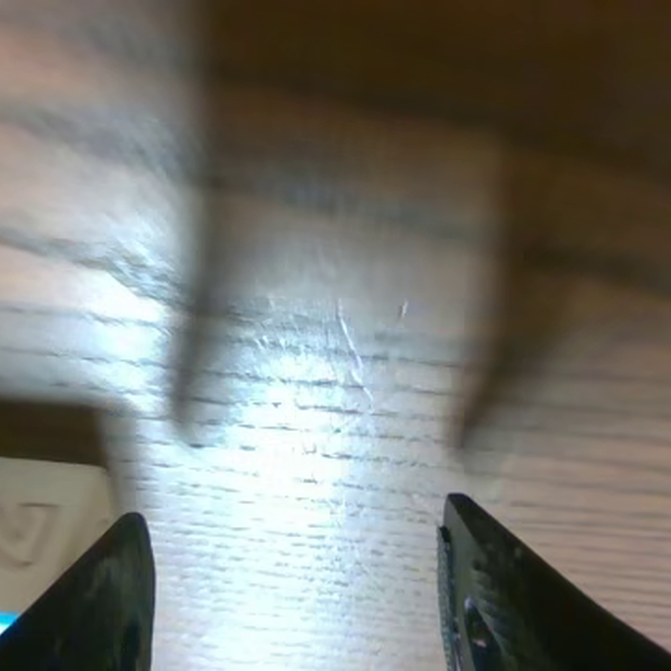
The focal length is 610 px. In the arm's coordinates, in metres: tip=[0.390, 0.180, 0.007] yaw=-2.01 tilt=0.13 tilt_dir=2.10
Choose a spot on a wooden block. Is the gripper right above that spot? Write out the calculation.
Wooden block: pixel (0, 528)
Where the gripper would land: (286, 477)
Error right in the image: about -0.046 m
Error up in the image: about 0.001 m
Image right, in the arm's axes = (cos(yaw), sin(yaw)) = (cos(-2.01), sin(-2.01)) = (-0.425, -0.905)
Image up, in the arm's axes = (-sin(yaw), cos(yaw)) = (0.905, -0.425)
Move = error right * image right + error up * image up = -0.046 * (-0.425, -0.905) + 0.001 * (0.905, -0.425) = (0.020, 0.041) m
New position = tip + move = (0.390, 0.180) + (0.020, 0.041) = (0.410, 0.221) m
Distance to move = sqrt(0.020^2 + 0.041^2) = 0.046 m
Lined up (within 0.02 m)? 0.046 >= 0.02, so no
